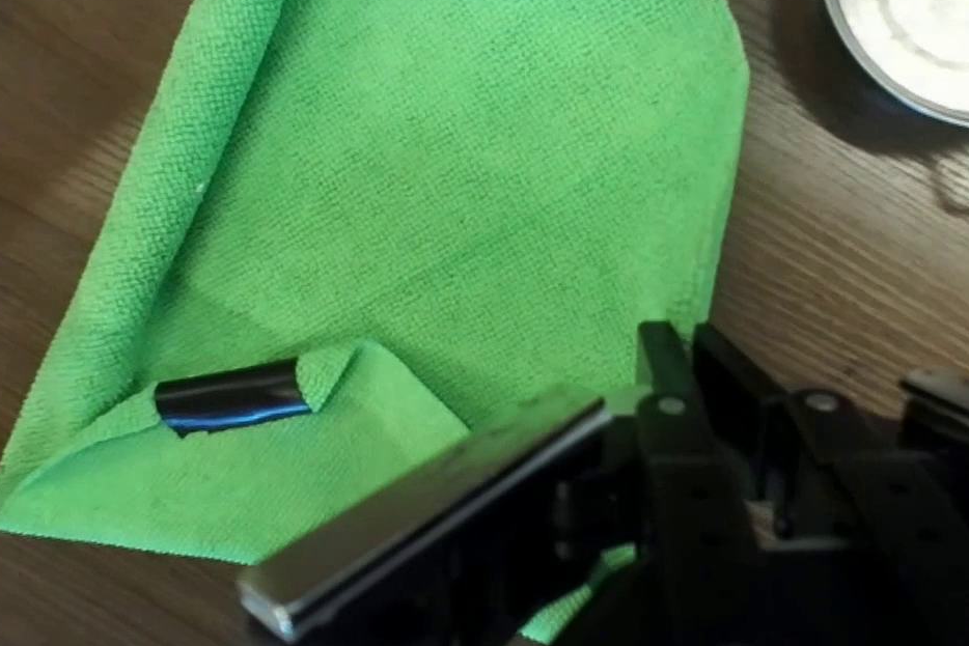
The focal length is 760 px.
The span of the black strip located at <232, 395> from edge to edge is 0.7 inches.
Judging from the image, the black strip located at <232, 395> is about 1.8 inches long.
